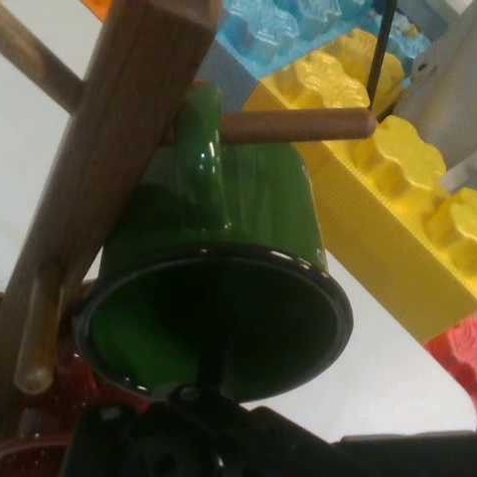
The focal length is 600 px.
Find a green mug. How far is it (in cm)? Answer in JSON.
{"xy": [221, 249], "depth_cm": 16.5}
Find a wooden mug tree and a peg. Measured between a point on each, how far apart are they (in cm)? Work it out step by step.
Wooden mug tree: pixel (101, 199), depth ~ 17.8 cm
Peg: pixel (299, 123), depth ~ 16.8 cm
Difference in the image plane ~ 6.1 cm
Depth difference = 17.8 - 16.8 = 1.0 cm
Distance = sqrt(difference in the image plane**2 + depth difference**2) = sqrt(6.1**2 + 1.0**2) = 6.2 cm
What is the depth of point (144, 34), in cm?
13.5
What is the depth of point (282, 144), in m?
0.21
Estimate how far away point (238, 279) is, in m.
0.23
